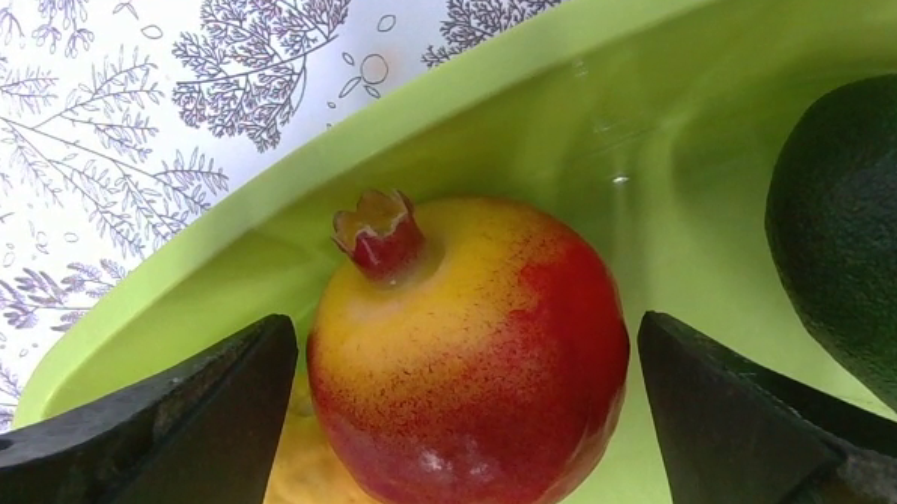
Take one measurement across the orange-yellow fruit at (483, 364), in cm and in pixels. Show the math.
Physical size ≈ 6.4 cm
Opposite edges: (309, 341), (623, 384)
Size in the image = sqrt((623 - 309)^2 + (384 - 341)^2) = 317 px
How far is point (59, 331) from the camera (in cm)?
26.3
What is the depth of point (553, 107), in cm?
11.7
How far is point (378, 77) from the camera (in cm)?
19.5
